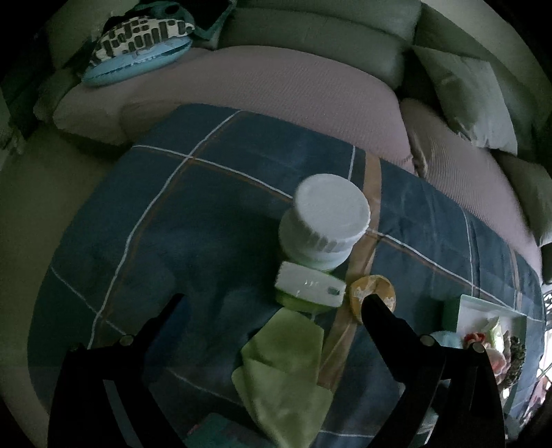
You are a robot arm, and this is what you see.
* **camera depth of the round yellow tin located at x=374, y=288 (cm):** 17.8
* **depth of the surface at x=350, y=203 (cm):** 12.2
* **the surface at x=283, y=56 depth (from camera) (cm):** 48.5
* **depth at the surface at x=185, y=258 (cm):** 18.6
* **the white-capped pill bottle located at x=328, y=221 z-depth (cm):** 11.6
* **sensor-to-small green-and-white box located at x=311, y=286 distance (cm):** 13.3
* **the green cloth located at x=286, y=365 depth value (cm):** 15.6
